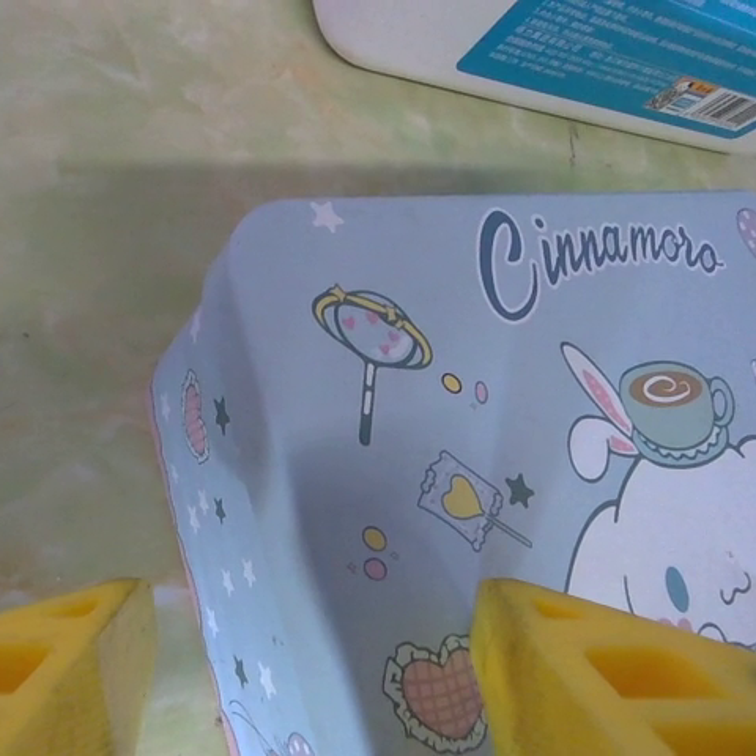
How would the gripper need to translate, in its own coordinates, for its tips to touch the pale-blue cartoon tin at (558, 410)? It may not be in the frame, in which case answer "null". Shift 0.046 metres right, 0.011 metres up and 0.030 metres forward.
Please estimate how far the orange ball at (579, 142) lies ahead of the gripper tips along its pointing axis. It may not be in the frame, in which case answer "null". null
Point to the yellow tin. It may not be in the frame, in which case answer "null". null
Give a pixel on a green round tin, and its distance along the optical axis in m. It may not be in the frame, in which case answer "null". null
